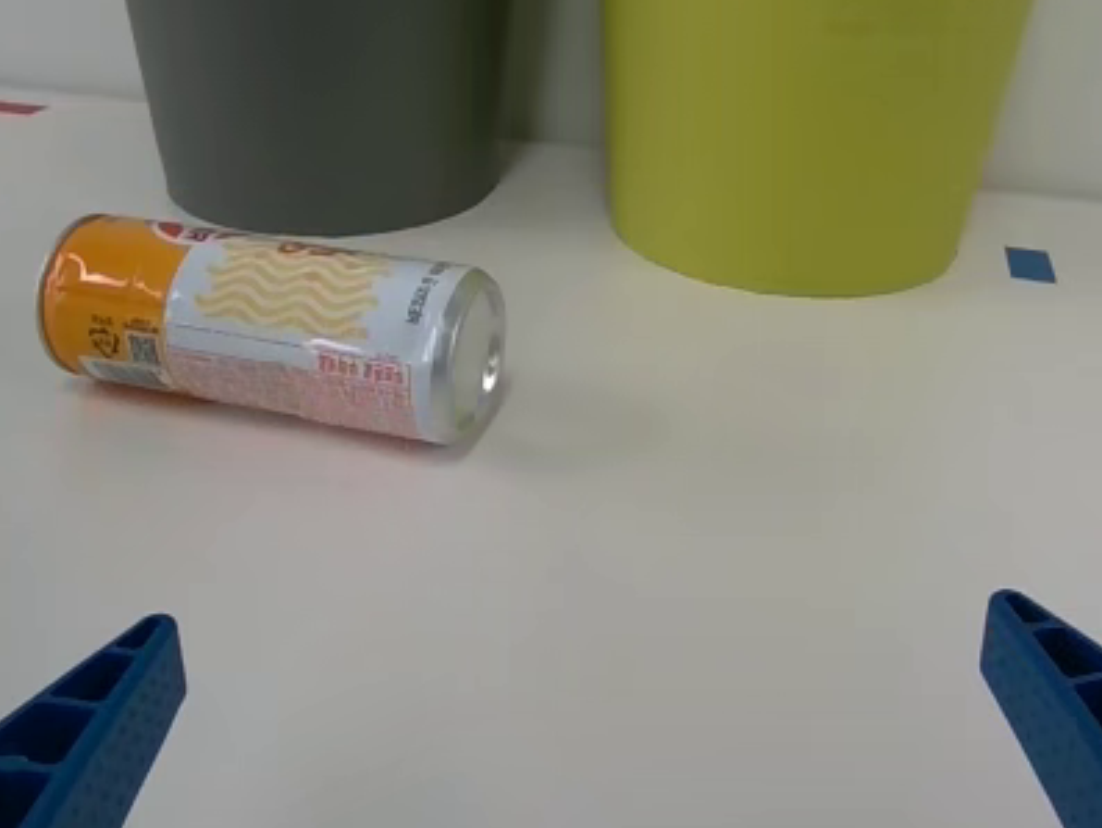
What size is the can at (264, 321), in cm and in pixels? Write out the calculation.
True size ~ 14.1 cm
Opposite edges: (40, 282), (502, 363)
Size in pixels = sqrt((502 - 40)**2 + (363 - 282)**2) = 469 px
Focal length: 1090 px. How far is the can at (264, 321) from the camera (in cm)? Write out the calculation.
Distance = focal length * true size / size in pixels = 1090 * 14.1 / 469 = 32.8 cm
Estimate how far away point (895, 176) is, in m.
0.418
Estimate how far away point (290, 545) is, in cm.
28.3
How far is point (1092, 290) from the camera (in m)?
0.461
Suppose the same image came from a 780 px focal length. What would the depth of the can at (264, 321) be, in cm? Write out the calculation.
Distance = focal length * true size / size in pixels = 780 * 14.1 / 469 = 23.4 cm
